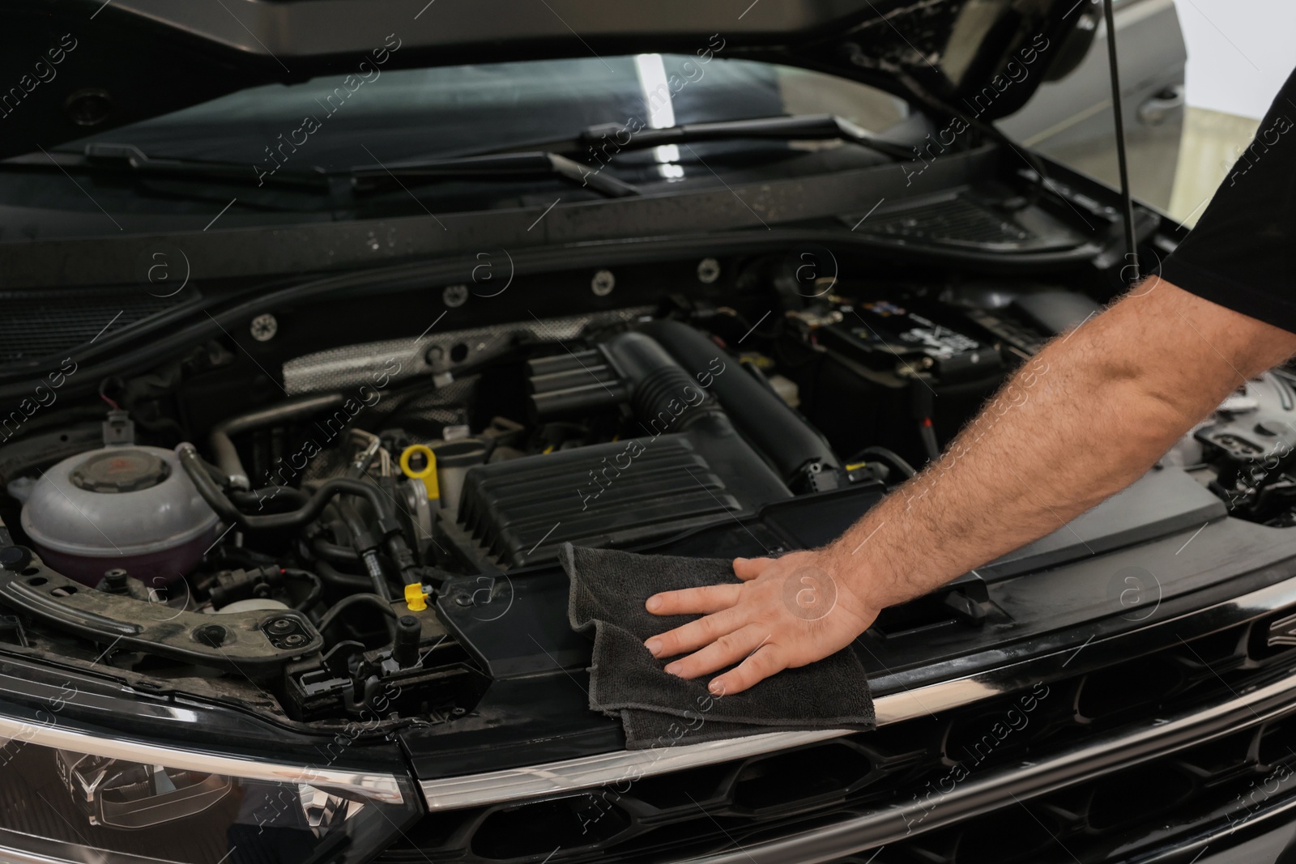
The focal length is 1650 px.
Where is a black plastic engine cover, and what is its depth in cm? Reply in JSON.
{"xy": [615, 494], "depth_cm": 180.8}
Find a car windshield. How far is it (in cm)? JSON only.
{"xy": [488, 106], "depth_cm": 233.7}
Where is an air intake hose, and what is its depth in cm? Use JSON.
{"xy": [747, 402], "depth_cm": 200.5}
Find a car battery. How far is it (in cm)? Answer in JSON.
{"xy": [907, 343], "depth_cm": 213.0}
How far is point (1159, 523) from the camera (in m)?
1.850
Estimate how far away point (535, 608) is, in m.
1.655
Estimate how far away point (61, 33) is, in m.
1.889
